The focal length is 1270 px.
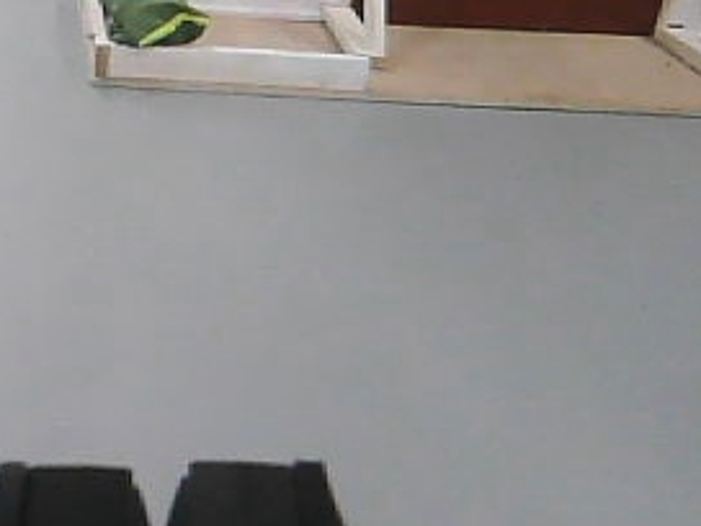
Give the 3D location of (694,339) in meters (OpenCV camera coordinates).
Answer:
(0.547, 0.121, 2.169)

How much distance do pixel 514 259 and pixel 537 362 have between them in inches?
13.41

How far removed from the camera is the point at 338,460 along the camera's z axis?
1709 mm

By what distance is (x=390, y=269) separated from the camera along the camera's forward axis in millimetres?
2199

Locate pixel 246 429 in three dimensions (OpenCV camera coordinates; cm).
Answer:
(-14.0, 22.4, 171.6)

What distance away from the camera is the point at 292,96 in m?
2.865

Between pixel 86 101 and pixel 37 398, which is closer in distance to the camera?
pixel 37 398

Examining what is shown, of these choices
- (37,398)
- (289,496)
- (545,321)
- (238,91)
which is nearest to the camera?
(289,496)

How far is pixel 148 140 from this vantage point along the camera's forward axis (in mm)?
2520

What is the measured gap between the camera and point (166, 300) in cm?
198.3

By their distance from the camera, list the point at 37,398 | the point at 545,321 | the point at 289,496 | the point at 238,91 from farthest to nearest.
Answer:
1. the point at 238,91
2. the point at 545,321
3. the point at 37,398
4. the point at 289,496

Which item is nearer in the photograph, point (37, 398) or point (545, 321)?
point (37, 398)

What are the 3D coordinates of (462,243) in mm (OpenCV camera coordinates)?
(199, -35, 2337)

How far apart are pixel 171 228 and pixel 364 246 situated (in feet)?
1.121

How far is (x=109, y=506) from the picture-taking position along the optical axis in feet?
0.352

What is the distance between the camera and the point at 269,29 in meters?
3.137

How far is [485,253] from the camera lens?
7.613ft

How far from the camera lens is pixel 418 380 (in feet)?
6.265

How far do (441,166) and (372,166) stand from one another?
14.6 cm

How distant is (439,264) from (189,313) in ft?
1.634

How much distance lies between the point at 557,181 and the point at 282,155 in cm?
55.8

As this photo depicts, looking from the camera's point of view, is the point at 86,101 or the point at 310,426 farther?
the point at 86,101

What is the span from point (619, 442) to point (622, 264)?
1.874ft
